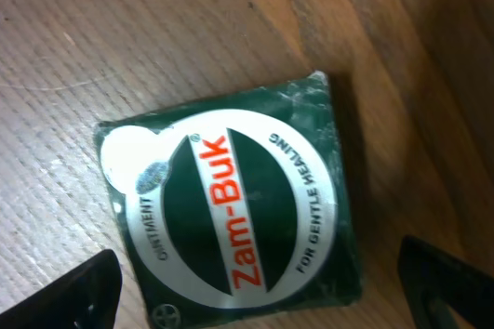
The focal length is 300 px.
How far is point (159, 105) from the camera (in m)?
0.100
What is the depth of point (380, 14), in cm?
9.4
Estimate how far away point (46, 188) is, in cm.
10.4
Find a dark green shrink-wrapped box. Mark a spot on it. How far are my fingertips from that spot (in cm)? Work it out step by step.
Where the fingertips would meet: pixel (250, 271), depth ≈ 9.5 cm
Dark green shrink-wrapped box: pixel (221, 165), depth ≈ 7.8 cm
Ahead = object depth - fingertip depth = 7.8 - 9.5 = -1.7 cm
Right of the fingertips ≈ -0.7 cm
Down from the fingertips ≈ -3.3 cm
Total distance = sqrt(ahead^2 + right^2 + down^2) = sqrt((-1.7)^2 + (-0.7)^2 + (-3.3)^2) = 3.8 cm
